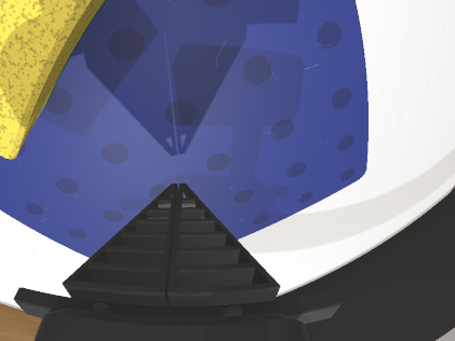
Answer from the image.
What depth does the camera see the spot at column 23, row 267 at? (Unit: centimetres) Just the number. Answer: 20.8
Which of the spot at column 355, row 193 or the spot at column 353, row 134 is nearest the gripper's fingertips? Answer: spot at column 353, row 134
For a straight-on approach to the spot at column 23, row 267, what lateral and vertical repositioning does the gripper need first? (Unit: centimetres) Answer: left by 17.8 / down by 12.7
